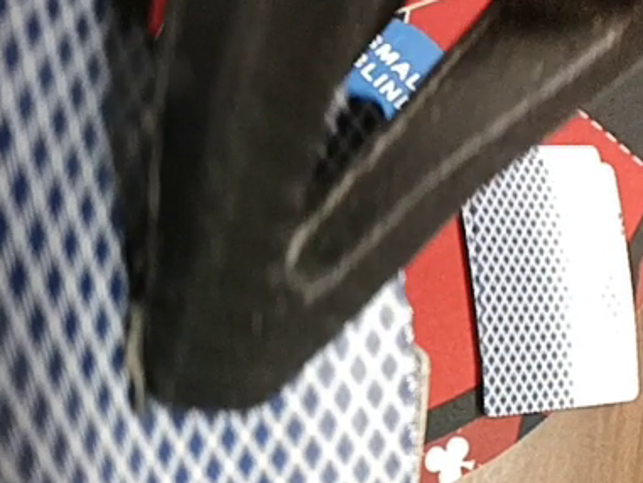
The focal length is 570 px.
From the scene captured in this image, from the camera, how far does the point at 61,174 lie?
40mm

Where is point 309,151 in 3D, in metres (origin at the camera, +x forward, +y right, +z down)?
(0.039, -0.001, -0.006)

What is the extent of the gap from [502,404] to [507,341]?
19 millimetres

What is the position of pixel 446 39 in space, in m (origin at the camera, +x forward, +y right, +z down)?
(0.195, 0.046, -0.073)

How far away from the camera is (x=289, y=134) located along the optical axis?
0.123ft

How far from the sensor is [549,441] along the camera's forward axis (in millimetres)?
170

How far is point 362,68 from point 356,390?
0.139 metres

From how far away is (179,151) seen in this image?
0.129 feet

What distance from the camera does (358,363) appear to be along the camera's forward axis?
6.3cm

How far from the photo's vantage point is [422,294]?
170 millimetres

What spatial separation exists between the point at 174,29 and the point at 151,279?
2.0 centimetres

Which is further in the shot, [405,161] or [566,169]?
[566,169]

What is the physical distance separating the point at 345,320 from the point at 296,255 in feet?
0.037

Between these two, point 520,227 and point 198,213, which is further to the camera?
point 520,227

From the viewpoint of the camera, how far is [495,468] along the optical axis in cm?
16.5

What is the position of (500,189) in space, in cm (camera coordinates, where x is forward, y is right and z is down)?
(18.1, 5.9, -1.7)

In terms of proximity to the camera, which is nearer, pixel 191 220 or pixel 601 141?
pixel 191 220

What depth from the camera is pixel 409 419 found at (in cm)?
6.7

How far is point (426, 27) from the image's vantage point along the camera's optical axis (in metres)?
0.194

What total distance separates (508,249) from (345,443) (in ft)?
0.432

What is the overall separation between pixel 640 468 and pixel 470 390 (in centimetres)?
8.1
